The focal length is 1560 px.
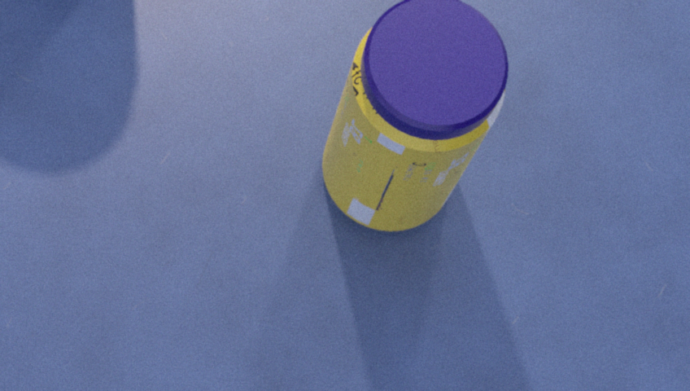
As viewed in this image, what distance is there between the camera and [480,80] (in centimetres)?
65.6

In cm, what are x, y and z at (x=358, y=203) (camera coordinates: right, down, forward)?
(0.6, 0.4, 75.4)

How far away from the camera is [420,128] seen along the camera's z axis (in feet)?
2.128

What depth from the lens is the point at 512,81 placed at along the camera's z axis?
0.818 meters

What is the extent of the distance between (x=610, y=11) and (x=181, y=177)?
0.248 m

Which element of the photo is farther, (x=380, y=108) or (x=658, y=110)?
(x=658, y=110)

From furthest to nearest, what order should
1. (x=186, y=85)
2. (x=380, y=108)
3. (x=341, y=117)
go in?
(x=186, y=85)
(x=341, y=117)
(x=380, y=108)

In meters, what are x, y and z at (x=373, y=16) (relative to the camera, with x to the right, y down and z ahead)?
(0.015, -0.094, 0.820)

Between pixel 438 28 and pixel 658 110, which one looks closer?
pixel 438 28

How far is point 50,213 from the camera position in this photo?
30.18 inches

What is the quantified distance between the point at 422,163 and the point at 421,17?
0.210 ft

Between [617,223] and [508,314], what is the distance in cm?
7.7

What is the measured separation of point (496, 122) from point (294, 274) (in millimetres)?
135

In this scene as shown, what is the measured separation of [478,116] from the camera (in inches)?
25.67

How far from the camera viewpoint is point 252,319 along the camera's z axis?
2.501ft

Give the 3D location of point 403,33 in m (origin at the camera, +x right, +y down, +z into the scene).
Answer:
(0.025, -0.068, 0.659)

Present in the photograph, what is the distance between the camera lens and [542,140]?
81.0cm

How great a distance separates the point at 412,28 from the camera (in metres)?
0.660

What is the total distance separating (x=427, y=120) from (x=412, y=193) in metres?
0.079

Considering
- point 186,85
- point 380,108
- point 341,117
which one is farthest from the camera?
point 186,85

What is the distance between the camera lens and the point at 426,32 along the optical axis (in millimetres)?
660

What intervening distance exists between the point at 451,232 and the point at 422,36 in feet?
0.514
